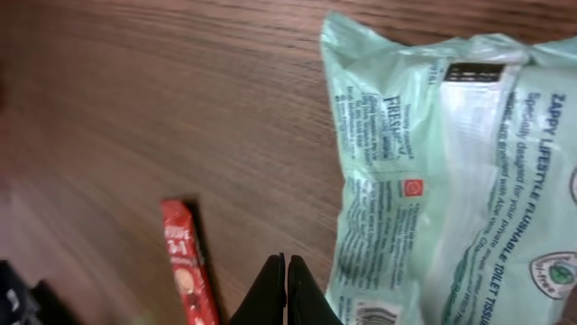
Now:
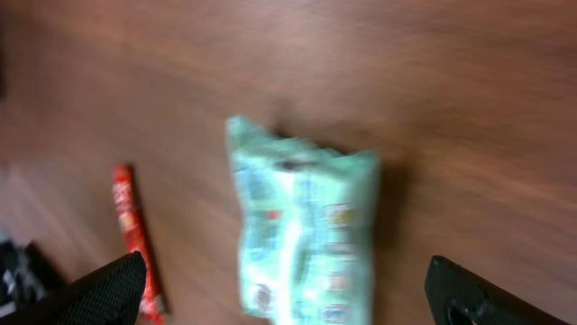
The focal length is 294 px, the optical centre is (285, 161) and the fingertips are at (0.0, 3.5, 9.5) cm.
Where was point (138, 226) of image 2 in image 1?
[204, 287]
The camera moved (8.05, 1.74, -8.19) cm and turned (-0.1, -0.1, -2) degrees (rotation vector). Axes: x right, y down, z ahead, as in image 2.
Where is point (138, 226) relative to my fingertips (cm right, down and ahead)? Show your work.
In image 1: (204, 287)
Lens distortion: small
Without the rotation = (204, 287) rotated by (0.1, 0.1, 2) degrees = (200, 283)
Disparity in x = 200 - 138 = 62 px
Pixels from centre = 200 - 285 = -85 px
Depth = (focal length * move right - pixels from centre * move ahead) / disparity = (294 * 8.05 - (-85) * (-8.19)) / 62 = (2366.7 - 696.15) / 62 = 1670.55 / 62 = 26.9 cm
Right of the camera ≈ -13.6 cm
Down from the camera ≈ 6.0 cm
Offset = (right, down, depth) - fingertips = (-13.6, 6.0, 26.9) - (0.0, 3.5, 9.5) = (-13.6, 2.5, 17.4) cm
Between the fingers? no
